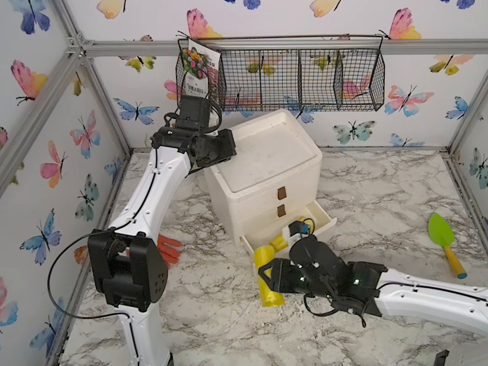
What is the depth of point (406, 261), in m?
0.963
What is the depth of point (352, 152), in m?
1.232
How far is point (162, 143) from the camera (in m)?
0.613
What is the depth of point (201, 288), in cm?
91.3
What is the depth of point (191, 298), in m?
0.897
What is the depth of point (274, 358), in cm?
80.3
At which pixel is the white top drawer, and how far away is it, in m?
(281, 191), 0.854 m
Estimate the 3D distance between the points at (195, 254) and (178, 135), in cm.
45.8
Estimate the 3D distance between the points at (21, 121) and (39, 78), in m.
0.145
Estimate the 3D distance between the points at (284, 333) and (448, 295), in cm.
46.2
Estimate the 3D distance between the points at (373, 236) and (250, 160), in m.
0.433
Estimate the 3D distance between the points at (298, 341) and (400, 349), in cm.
24.4
